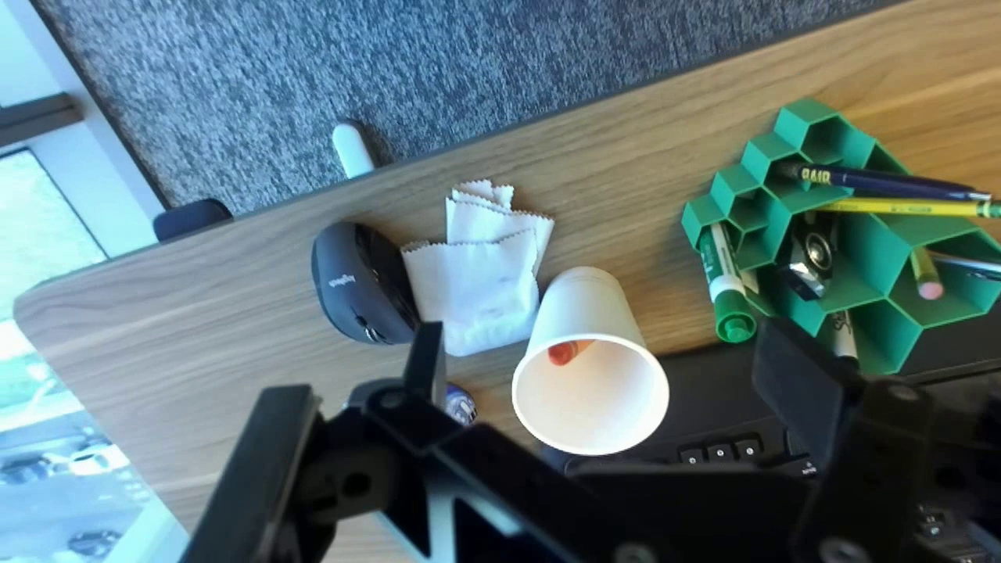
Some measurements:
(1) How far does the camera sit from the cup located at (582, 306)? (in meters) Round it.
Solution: Approx. 0.35 m
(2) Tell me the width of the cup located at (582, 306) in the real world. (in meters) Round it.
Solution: Approx. 0.08 m
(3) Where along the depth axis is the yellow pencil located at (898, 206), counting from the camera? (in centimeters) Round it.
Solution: Approx. 28 cm
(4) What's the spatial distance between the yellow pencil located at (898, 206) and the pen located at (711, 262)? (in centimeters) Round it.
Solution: Approx. 9 cm
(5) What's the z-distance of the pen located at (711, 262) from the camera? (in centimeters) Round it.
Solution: Approx. 32 cm
